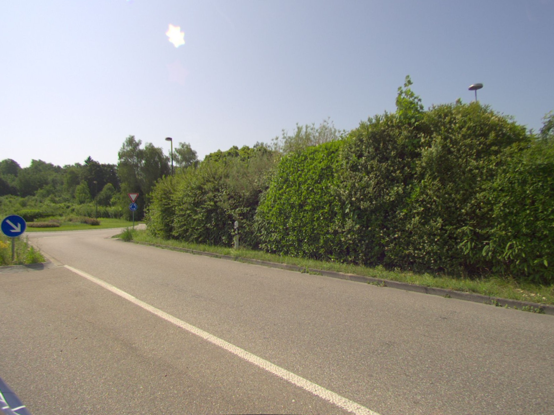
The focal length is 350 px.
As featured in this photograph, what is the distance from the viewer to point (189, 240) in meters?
14.8

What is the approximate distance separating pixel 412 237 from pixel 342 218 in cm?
178

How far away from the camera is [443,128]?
7.48 metres

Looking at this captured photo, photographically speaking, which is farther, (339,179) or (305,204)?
(305,204)

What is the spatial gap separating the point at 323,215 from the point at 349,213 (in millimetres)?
966

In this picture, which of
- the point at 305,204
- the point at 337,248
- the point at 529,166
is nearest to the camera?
the point at 529,166

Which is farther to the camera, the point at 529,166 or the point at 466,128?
the point at 466,128

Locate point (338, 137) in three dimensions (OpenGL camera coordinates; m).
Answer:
(1.76, 1.97, -10.00)

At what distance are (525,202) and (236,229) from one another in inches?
325

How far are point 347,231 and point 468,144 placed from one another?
316 centimetres

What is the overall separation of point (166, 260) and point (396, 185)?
8435 mm

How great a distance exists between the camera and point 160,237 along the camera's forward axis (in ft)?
54.8

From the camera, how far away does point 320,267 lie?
374 inches

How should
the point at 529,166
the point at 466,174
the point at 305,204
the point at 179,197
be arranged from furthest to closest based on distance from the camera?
the point at 179,197 → the point at 305,204 → the point at 466,174 → the point at 529,166

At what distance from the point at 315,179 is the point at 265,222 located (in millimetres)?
2444

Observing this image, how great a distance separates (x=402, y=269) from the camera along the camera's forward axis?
25.6 ft

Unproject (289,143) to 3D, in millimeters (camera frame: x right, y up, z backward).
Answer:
(395, 2074, -11562)

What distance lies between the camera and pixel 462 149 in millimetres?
6978

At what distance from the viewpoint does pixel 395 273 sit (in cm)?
812

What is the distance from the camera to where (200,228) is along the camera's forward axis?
45.5 feet

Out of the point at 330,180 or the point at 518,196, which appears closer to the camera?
the point at 518,196

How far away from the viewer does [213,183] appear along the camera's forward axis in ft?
46.6

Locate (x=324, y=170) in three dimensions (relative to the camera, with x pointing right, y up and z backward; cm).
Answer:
(127, 97, -942)
